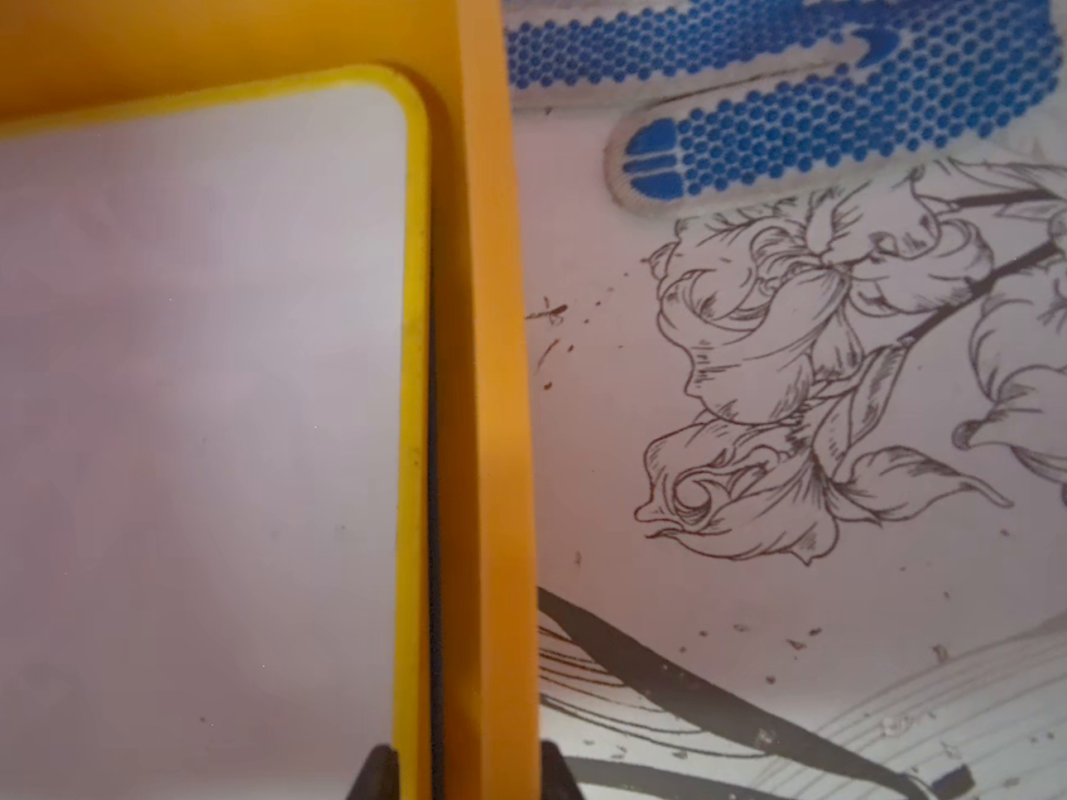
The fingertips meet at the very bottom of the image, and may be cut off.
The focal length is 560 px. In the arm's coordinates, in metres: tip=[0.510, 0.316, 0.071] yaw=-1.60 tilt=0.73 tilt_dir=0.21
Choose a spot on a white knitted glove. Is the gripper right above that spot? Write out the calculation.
White knitted glove: at (796, 77)
Where the gripper would land: (504, 722)
Gap right in the image ~ 0.083 m
Gap up in the image ~ 0.159 m
Image right, in the arm's axes = (cos(yaw), sin(yaw)) = (cos(-1.60), sin(-1.60)) = (-0.029, -1.000)
Image up, in the arm's axes = (-sin(yaw), cos(yaw)) = (1.000, -0.029)
Move = gap right * image right + gap up * image up = 0.083 * (-0.029, -1.000) + 0.159 * (1.000, -0.029) = (0.157, -0.088) m
Goal = tip + move = (0.510, 0.316) + (0.157, -0.088) = (0.667, 0.228) m
Distance to move = sqrt(0.157**2 + (-0.088)**2) = 0.180 m
Lined up (within 0.02 m)? 0.180 >= 0.02, so no
